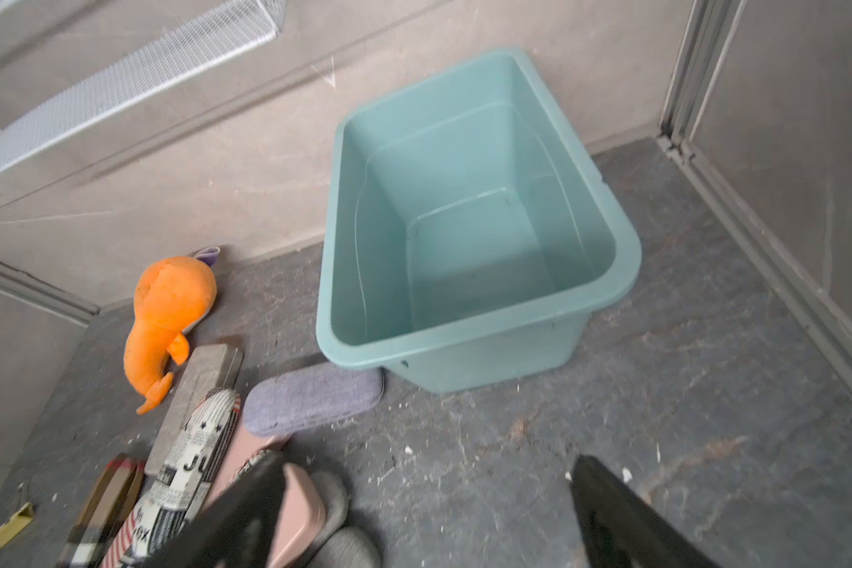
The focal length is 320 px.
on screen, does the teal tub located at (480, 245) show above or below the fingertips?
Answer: Above.
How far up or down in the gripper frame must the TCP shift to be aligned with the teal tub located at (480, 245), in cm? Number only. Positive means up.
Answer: -6.6
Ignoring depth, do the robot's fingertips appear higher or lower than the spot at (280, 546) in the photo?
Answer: Higher.
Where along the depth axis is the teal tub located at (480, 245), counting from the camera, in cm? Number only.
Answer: 45.2
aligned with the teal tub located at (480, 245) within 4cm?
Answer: No.
